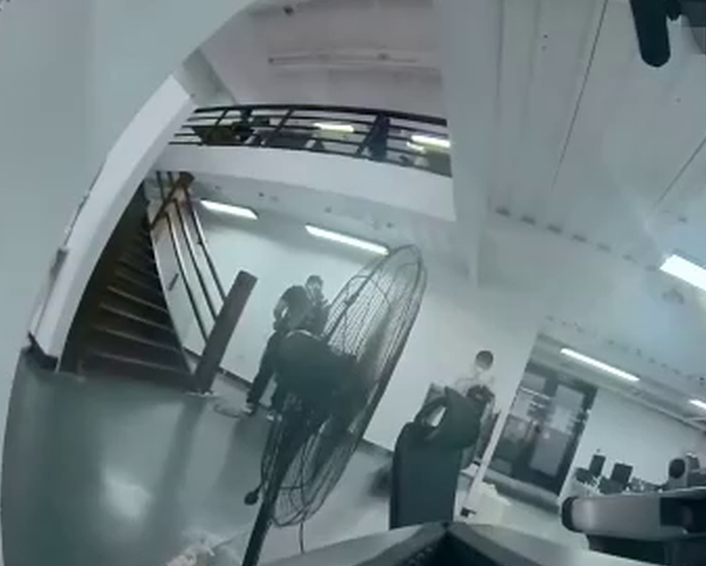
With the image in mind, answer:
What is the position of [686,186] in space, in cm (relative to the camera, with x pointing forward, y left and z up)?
(129.3, -193.0, 75.2)

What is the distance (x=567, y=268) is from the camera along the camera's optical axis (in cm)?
266.6

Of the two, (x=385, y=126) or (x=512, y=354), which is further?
(x=385, y=126)

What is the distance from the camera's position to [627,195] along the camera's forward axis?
5.496ft

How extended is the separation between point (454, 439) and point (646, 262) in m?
2.585

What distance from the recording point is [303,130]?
166.60 inches

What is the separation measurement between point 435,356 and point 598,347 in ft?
8.238

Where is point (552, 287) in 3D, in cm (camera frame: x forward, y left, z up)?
(310.7, -220.1, 4.5)

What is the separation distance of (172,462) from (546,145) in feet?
12.463

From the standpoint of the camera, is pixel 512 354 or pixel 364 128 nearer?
pixel 512 354

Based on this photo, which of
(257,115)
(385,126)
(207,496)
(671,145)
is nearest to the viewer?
(671,145)

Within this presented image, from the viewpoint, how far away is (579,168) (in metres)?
1.788

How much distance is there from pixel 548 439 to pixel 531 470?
23.80 inches

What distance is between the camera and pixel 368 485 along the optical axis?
264.2 centimetres

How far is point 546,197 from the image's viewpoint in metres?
2.204

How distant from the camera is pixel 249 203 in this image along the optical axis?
15.717 feet

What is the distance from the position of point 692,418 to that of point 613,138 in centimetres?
540.2

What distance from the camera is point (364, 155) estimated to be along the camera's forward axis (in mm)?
3568

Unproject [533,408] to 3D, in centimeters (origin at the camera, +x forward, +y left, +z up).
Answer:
(422.5, -288.4, -196.0)

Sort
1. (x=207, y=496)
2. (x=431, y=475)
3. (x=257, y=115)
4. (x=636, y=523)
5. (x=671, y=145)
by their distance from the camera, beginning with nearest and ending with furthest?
1. (x=636, y=523)
2. (x=431, y=475)
3. (x=671, y=145)
4. (x=207, y=496)
5. (x=257, y=115)

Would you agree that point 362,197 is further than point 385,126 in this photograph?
No

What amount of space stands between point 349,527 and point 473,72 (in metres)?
3.056

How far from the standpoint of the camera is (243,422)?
2971mm
